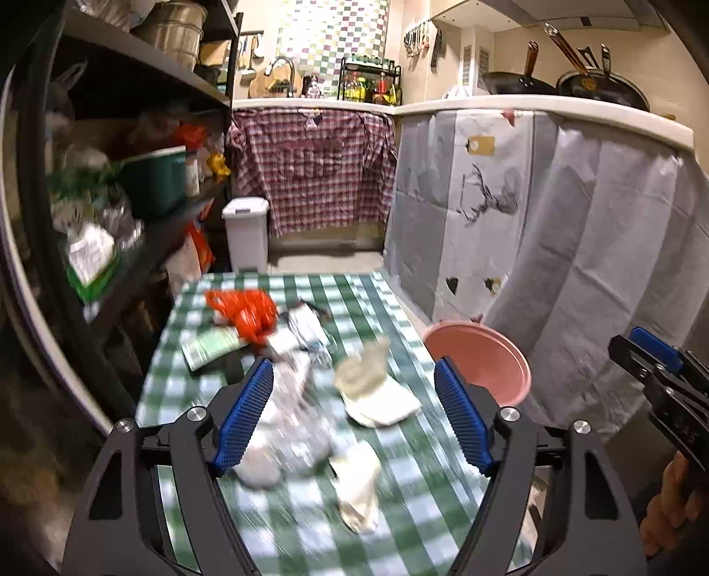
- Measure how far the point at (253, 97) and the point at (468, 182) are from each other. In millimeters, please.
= 1483
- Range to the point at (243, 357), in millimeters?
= 405
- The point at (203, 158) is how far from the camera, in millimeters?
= 974
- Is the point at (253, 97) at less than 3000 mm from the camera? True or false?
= true
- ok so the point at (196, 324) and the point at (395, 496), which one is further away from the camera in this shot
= point at (196, 324)
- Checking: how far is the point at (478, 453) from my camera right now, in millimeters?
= 65
